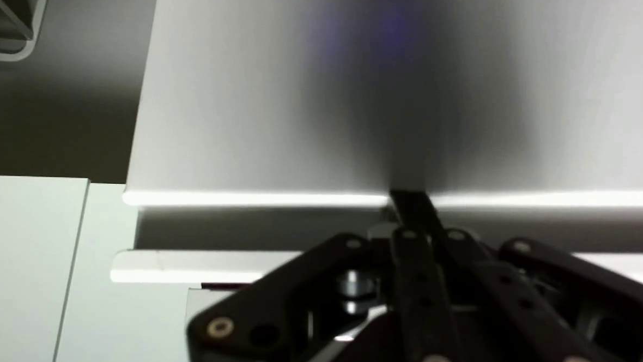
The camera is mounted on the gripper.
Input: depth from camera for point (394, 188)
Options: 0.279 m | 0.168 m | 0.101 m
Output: 0.168 m
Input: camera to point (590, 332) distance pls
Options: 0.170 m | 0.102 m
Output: 0.102 m
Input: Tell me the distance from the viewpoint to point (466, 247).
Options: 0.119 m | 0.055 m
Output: 0.119 m
